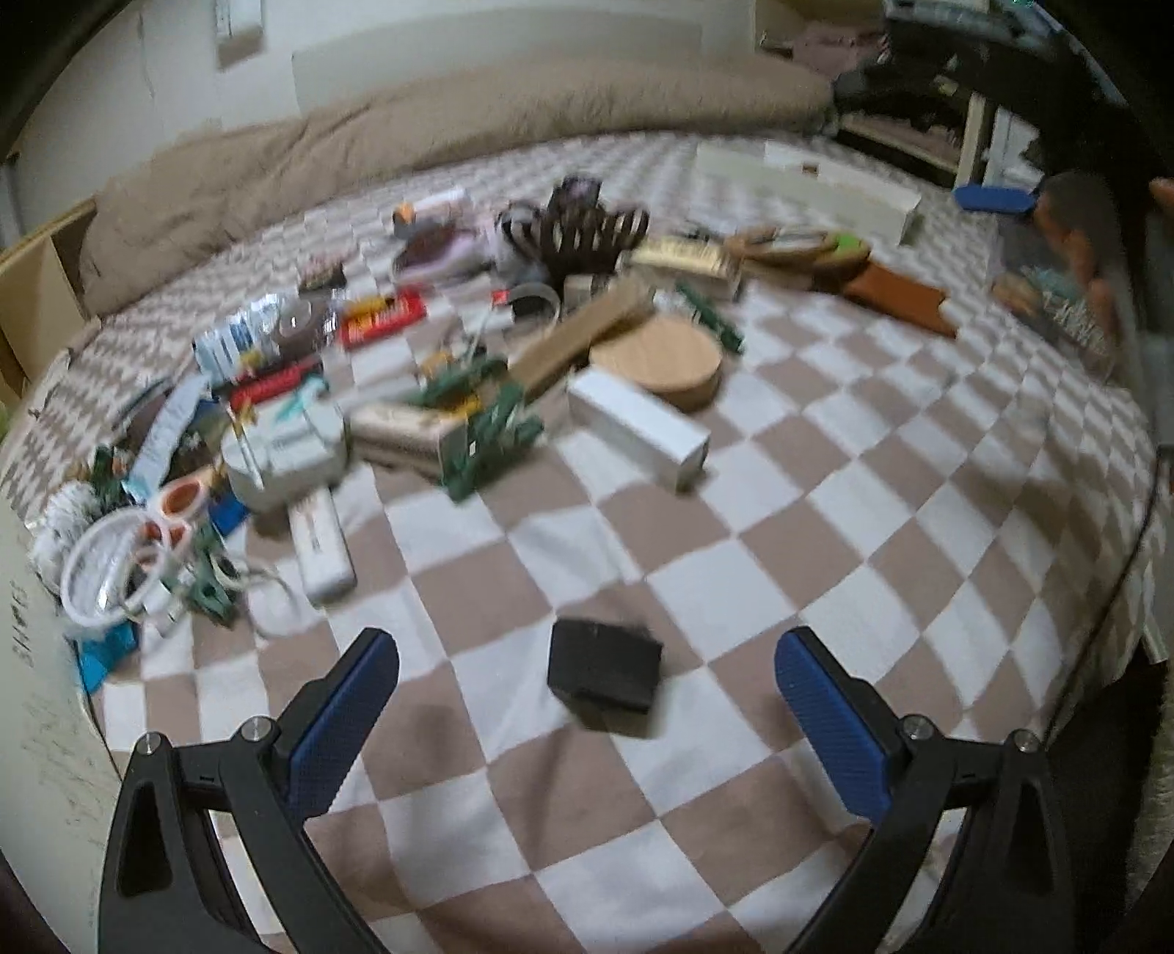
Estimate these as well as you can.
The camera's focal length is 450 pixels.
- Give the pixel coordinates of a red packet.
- (386,315)
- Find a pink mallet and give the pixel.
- no pink mallet in view
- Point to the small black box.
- (602,674)
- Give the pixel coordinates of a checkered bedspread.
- (843,514)
